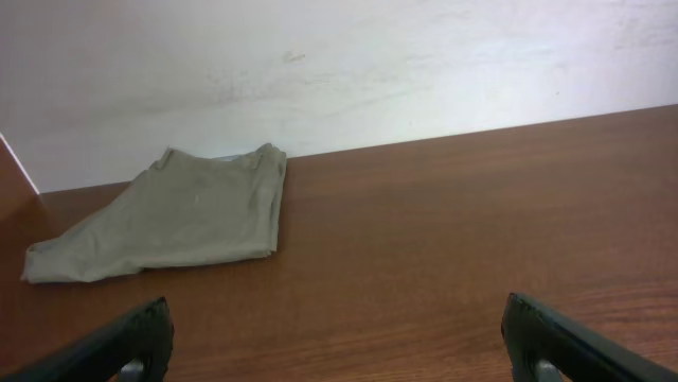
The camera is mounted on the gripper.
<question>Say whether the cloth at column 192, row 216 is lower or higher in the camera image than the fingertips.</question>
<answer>higher</answer>
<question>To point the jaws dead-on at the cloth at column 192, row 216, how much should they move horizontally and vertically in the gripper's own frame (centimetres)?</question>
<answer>left: 19.2, down: 15.4</answer>
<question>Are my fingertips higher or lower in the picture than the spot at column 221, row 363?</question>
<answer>higher</answer>
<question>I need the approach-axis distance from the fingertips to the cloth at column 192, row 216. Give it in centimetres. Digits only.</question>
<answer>31.5</answer>
